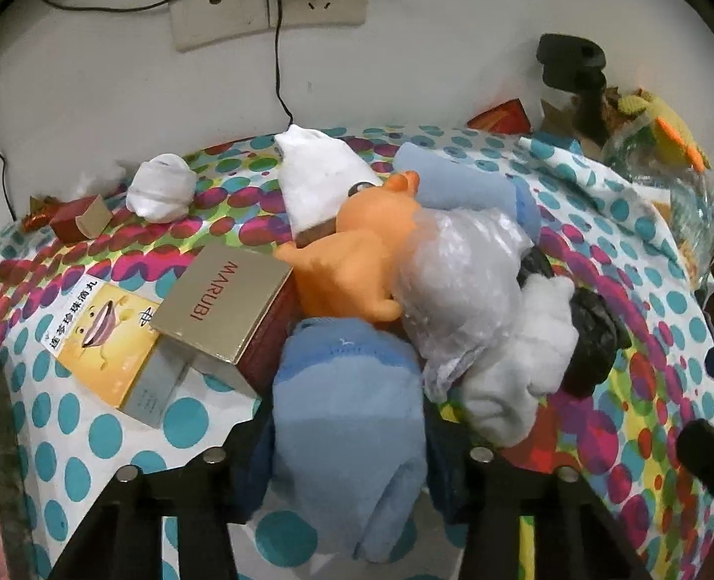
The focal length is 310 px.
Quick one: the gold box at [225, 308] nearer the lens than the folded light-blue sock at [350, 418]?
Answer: No
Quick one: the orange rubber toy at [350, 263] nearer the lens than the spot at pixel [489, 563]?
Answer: No
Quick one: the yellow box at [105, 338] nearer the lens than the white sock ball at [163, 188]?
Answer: Yes
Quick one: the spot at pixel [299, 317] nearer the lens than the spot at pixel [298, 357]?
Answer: No
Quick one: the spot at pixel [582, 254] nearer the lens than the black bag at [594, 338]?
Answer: No
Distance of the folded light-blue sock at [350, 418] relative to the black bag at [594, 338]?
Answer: 112 millimetres
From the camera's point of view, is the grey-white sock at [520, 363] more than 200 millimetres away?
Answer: No
